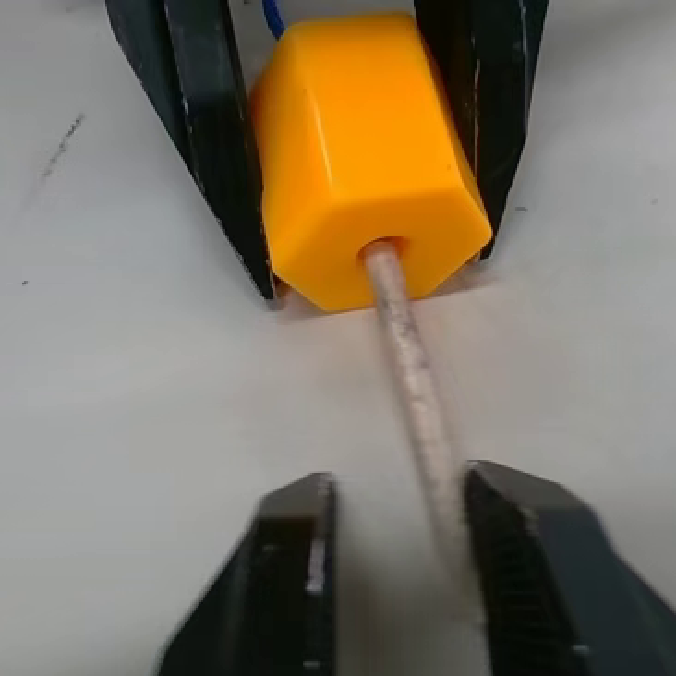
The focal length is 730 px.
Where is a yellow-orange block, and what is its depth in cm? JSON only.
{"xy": [362, 161], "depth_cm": 9.3}
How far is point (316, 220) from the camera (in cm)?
9.4
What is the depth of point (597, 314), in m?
0.115
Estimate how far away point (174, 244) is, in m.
0.120
